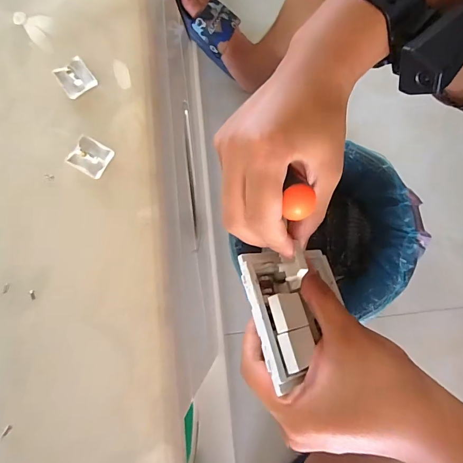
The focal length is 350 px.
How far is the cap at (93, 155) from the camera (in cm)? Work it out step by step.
Endpoints: (75, 147), (107, 167)
Actual size ≈ 3.3 cm
Size in the image = √((107 − 75)² + (167 − 147)²) = 38 px
Distance = focal length × actual size / size in the image = 350 × 3.3 / 38 = 30.4 cm
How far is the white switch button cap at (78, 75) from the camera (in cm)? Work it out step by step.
Endpoints: (73, 57), (92, 88)
Actual size ≈ 3.4 cm
Size in the image = √((92 − 73)² + (88 − 57)²) = 36 px
Distance = focal length × actual size / size in the image = 350 × 3.4 / 36 = 33.1 cm
